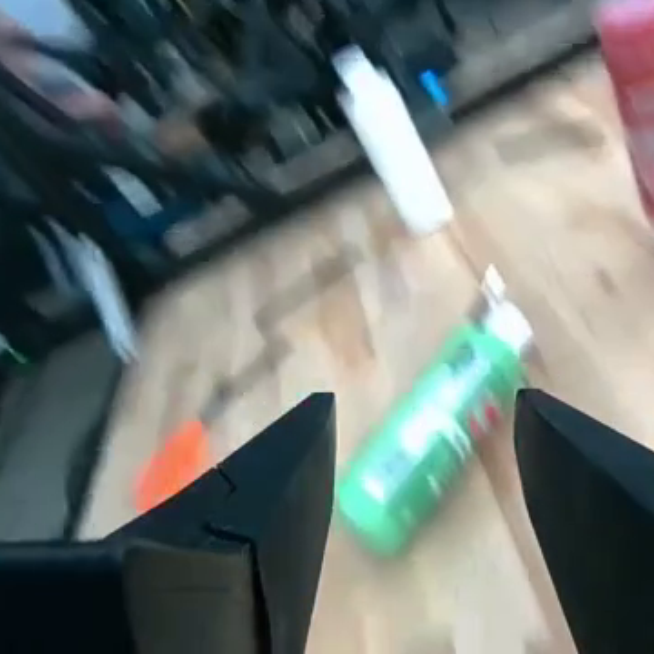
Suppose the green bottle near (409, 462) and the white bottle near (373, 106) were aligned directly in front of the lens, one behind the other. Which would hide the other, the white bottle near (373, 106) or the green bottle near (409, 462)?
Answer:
the green bottle
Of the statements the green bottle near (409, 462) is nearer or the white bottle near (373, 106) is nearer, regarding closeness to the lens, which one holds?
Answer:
the green bottle is nearer
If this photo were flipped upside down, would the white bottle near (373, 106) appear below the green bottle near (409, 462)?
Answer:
yes
